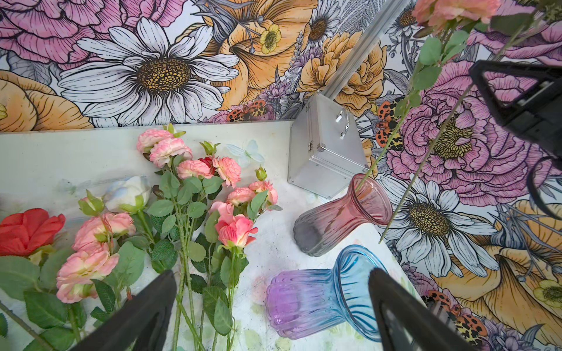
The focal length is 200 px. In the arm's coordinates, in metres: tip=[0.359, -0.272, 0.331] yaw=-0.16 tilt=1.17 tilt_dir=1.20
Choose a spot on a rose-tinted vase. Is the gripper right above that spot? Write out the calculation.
Rose-tinted vase: at (325, 224)
Where the gripper would land: (191, 315)
Offset right in the image: about 0.231 m
Offset up in the image: about 0.154 m
Image right, in the arm's axes = (cos(yaw), sin(yaw)) = (cos(-0.16), sin(-0.16)) = (0.987, -0.159)
Image up, in the arm's axes = (-sin(yaw), cos(yaw)) = (0.159, 0.987)
Move = offset right * image right + offset up * image up = 0.231 * (0.987, -0.159) + 0.154 * (0.159, 0.987) = (0.252, 0.115) m
Target = tip + move = (0.359, -0.272) + (0.252, 0.115) = (0.611, -0.157) m
Distance to move = sqrt(0.252^2 + 0.115^2) = 0.277 m
Lined up (within 0.02 m)? 0.277 >= 0.02, so no
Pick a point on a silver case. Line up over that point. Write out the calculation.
Silver case: at (326, 157)
Where the gripper would land: (191, 315)
Offset right in the image: about 0.240 m
Offset up in the image: about 0.311 m
Image right, in the arm's axes = (cos(yaw), sin(yaw)) = (cos(-0.16), sin(-0.16)) = (0.987, -0.159)
Image up, in the arm's axes = (-sin(yaw), cos(yaw)) = (0.159, 0.987)
Move = offset right * image right + offset up * image up = 0.240 * (0.987, -0.159) + 0.311 * (0.159, 0.987) = (0.286, 0.269) m
Target = tip + move = (0.359, -0.272) + (0.286, 0.269) = (0.645, -0.003) m
Distance to move = sqrt(0.286^2 + 0.269^2) = 0.393 m
Already lined up (within 0.02 m)? 0.393 >= 0.02, so no
